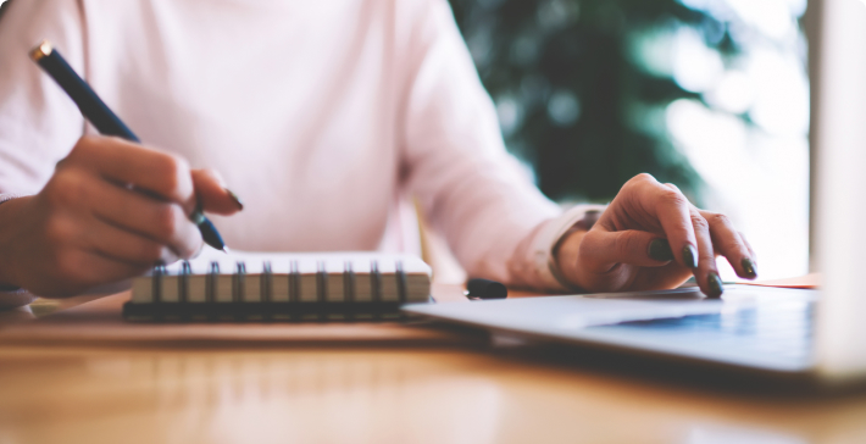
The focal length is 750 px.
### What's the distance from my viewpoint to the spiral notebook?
336 millimetres, roughly.

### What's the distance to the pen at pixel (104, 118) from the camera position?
About 377 millimetres.

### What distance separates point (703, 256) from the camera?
Looks like 359 millimetres.

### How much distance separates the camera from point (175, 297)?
I'd say 333 millimetres.

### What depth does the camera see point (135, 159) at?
Point (135, 159) sits about 335 millimetres away.

